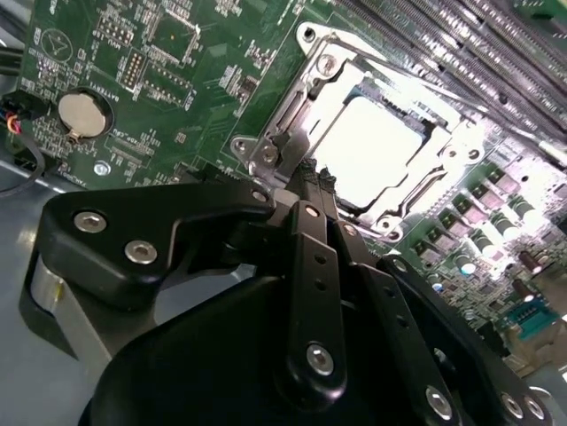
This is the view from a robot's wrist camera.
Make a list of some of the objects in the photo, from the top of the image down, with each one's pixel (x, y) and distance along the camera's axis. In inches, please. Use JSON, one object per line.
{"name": "green motherboard", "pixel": [178, 80], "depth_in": 5.9}
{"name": "black cable connector", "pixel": [27, 106], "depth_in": 5.6}
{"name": "cylindrical capacitor", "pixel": [528, 213], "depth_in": 6.8}
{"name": "cylindrical capacitor", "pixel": [504, 226], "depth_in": 7.0}
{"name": "cylindrical capacitor", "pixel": [487, 248], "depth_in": 7.2}
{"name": "cylindrical capacitor", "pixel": [526, 259], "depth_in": 7.5}
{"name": "cylindrical capacitor", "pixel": [464, 264], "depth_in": 7.5}
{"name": "cylindrical capacitor", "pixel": [434, 280], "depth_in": 8.0}
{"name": "cylindrical capacitor", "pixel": [519, 287], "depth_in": 8.0}
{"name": "cylindrical capacitor", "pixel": [469, 314], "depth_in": 8.7}

